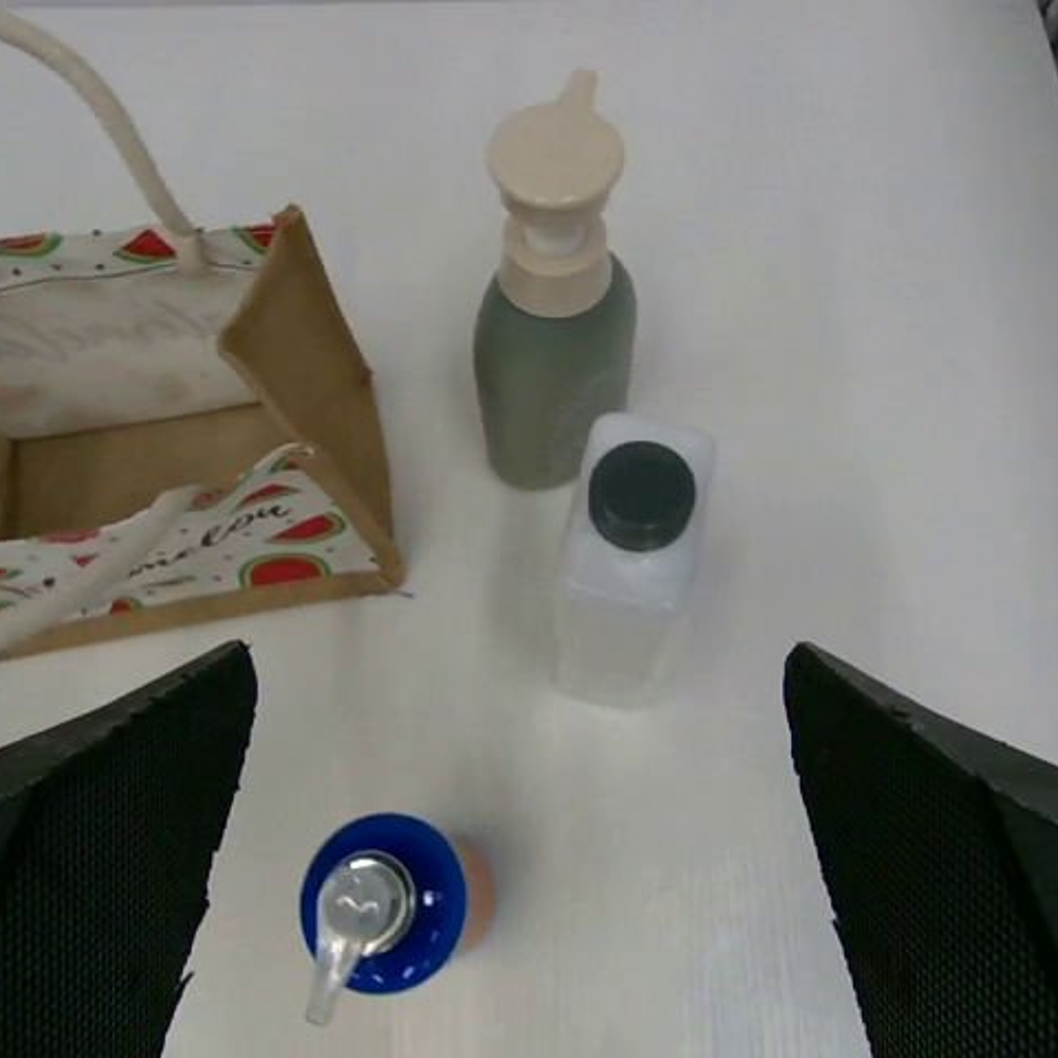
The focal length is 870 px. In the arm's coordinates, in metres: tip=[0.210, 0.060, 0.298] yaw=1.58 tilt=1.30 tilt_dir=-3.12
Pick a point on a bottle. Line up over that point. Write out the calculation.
Bottle: pixel (552, 347)
Where the gripper would land: (545, 828)
Error right in the picture ≈ 0.006 m
Error up in the picture ≈ 0.179 m
Picture right, in the arm's axes = (cos(yaw), sin(yaw)) = (cos(1.58), sin(1.58)) = (-0.009, 1.000)
Picture up, in the arm's axes = (-sin(yaw), cos(yaw)) = (-1.000, -0.009)
Move = error right × picture right + error up × picture up = 0.006 × (-0.009, 1.000) + 0.179 × (-1.000, -0.009) = (-0.179, 0.004) m
Target = tip + move = (0.210, 0.060) + (-0.179, 0.004) = (0.031, 0.064) m
Distance to move = √((-0.179)² + 0.004²) = 0.179 m
Lined up to begin with (within 0.02 m)? 0.179 ≥ 0.02, so no
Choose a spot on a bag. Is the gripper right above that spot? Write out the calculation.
Bag: pixel (54, 386)
Where the gripper would land: (545, 828)
Error right in the picture ≈ -0.256 m
Error up in the picture ≈ 0.211 m
Picture right, in the arm's axes = (cos(yaw), sin(yaw)) = (cos(1.58), sin(1.58)) = (-0.009, 1.000)
Picture up, in the arm's axes = (-sin(yaw), cos(yaw)) = (-1.000, -0.009)
Move = error right × picture right + error up × picture up = -0.256 × (-0.009, 1.000) + 0.211 × (-1.000, -0.009) = (-0.209, -0.258) m
Target = tip + move = (0.210, 0.060) + (-0.209, -0.258) = (0.001, -0.198) m
Distance to move = √((-0.209)² + (-0.258)²) = 0.332 m
Lined up (within 0.02 m)? 0.332 ≥ 0.02, so no
